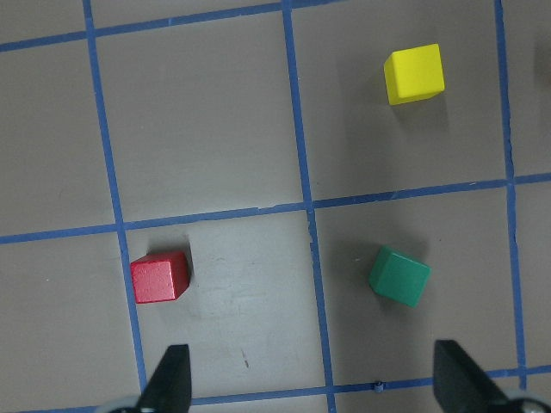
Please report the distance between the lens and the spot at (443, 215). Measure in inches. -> 19.0 in
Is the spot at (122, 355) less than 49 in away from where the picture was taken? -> Yes
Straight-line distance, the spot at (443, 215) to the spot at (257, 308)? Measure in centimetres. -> 25.6 cm
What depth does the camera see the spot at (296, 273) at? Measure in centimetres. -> 49.8 cm
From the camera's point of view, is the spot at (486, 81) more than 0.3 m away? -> Yes
